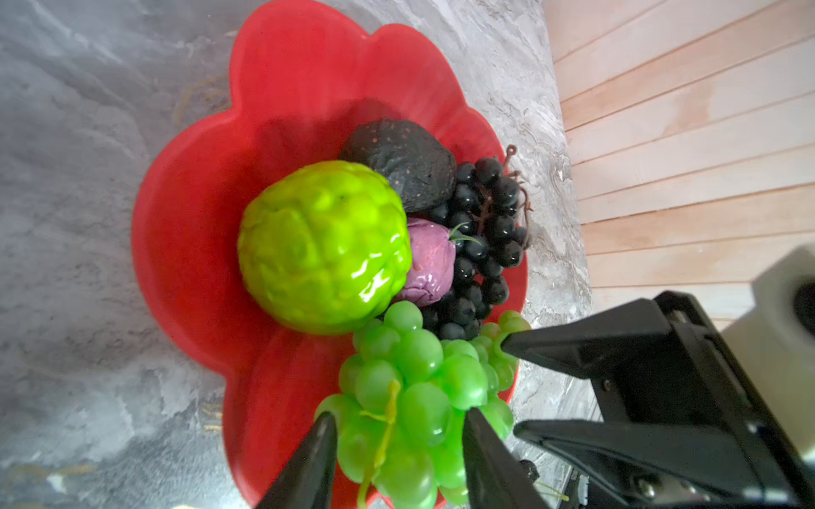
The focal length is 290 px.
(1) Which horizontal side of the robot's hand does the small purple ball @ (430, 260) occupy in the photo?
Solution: right
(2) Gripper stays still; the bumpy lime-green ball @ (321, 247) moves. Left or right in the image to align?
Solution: right
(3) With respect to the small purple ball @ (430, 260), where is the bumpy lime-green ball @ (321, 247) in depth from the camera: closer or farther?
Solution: closer
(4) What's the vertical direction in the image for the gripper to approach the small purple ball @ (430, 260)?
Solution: up
